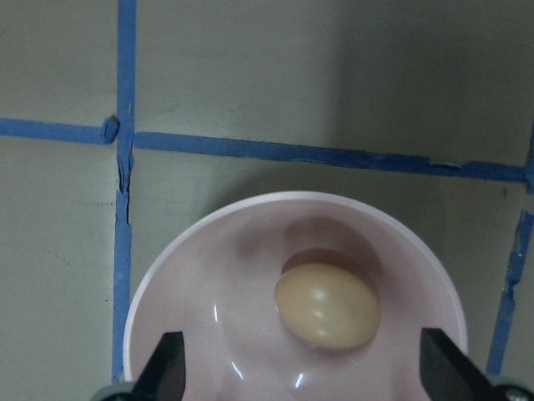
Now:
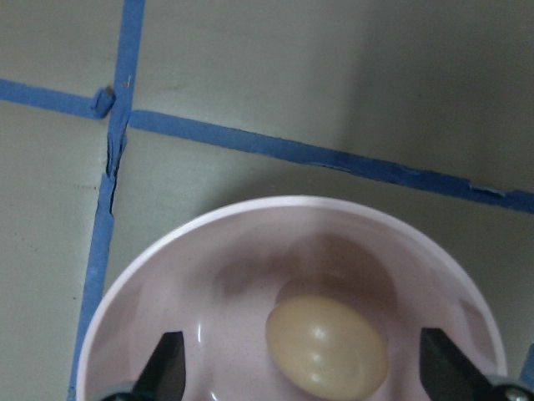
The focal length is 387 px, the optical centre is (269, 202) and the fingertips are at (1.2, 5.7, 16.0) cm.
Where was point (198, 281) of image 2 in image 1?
[210, 271]
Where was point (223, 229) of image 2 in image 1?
[224, 225]
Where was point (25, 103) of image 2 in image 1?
[43, 137]
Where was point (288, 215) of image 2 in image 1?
[277, 208]
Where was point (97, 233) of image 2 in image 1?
[118, 242]
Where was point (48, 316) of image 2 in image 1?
[86, 318]
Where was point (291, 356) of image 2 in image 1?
[298, 317]
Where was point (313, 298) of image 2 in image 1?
[312, 267]
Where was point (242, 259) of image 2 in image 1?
[245, 247]
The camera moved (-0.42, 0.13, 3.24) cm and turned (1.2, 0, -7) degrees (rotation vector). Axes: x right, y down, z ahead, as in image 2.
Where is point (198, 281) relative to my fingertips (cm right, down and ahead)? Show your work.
Same point in image 1: (210, 271)
Lens distortion: small
Without the rotation = (210, 271) rotated by (-1.2, 0, 7) degrees = (201, 272)
Disparity in y = 272 − 281 = -9 px, too small to triangulate
Estimated depth ≈ 18.3 cm
Right of the camera = (x − centre x) × depth / focal length = (198 − 269) × 18.3 / 387 = -3.4 cm
Down from the camera = (y − centre y) × depth / focal length = (281 − 202) × 18.3 / 387 = 3.7 cm
Offset = (right, down, depth) − fingertips = (-3.4, 3.7, 18.3) − (1.2, 5.7, 16.0) = (-4.6, -2.0, 2.3) cm
Is that point where the fingertips would close? no
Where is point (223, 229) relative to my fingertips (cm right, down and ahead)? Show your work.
Same point in image 1: (224, 225)
Lens distortion: small
Without the rotation = (224, 225) rotated by (-1.2, 0, 7) degrees = (221, 227)
Disparity in x = 221 − 223 = -2 px, too small to triangulate
Estimated depth ≈ 16.7 cm
Right of the camera = (x − centre x) × depth / focal length = (223 − 269) × 16.7 / 387 = -2.0 cm
Down from the camera = (y − centre y) × depth / focal length = (229 − 202) × 16.7 / 387 = 1.2 cm
Offset = (right, down, depth) − fingertips = (-2.0, 1.2, 16.7) − (1.2, 5.7, 16.0) = (-3.2, -4.5, 0.7) cm
Is that point where the fingertips would close? no
